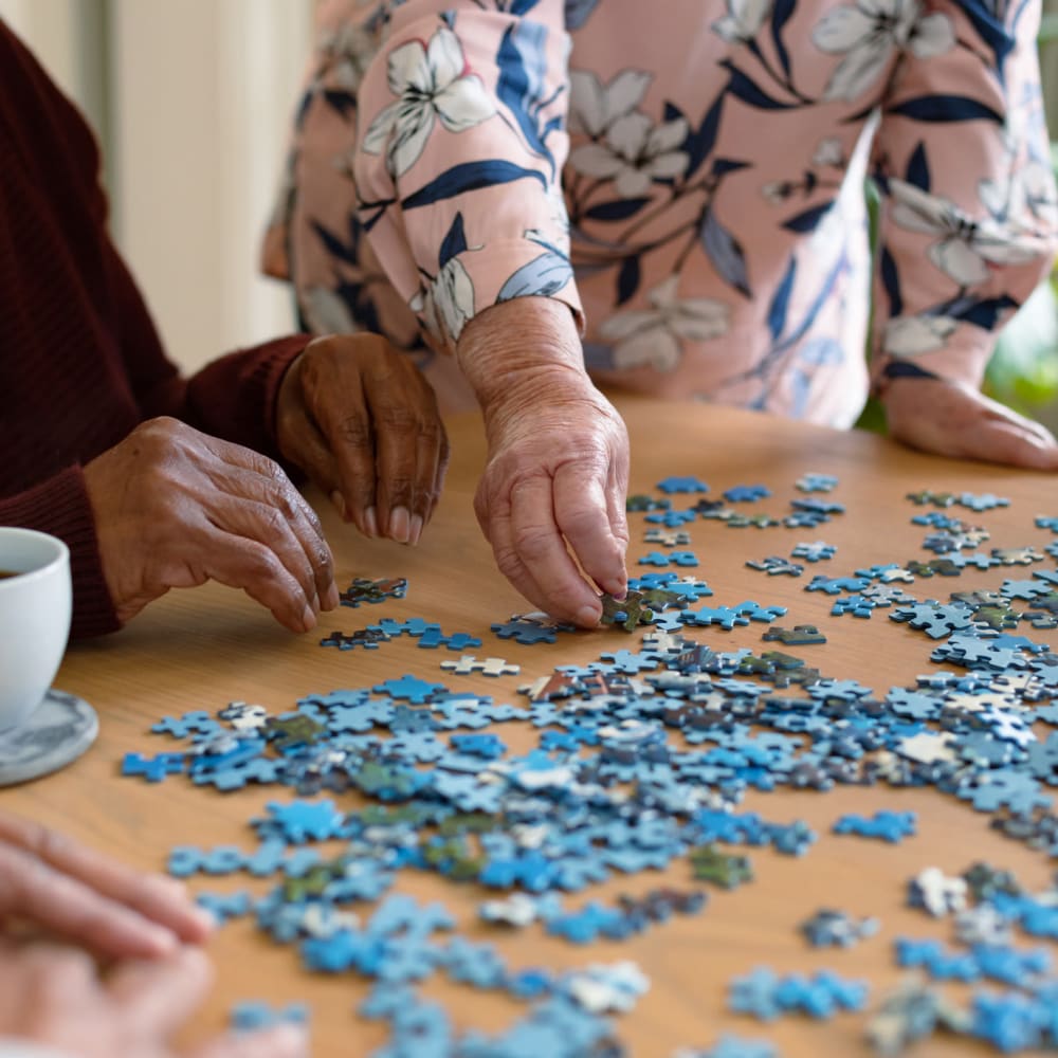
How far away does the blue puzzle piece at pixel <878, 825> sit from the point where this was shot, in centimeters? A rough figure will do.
64 centimeters
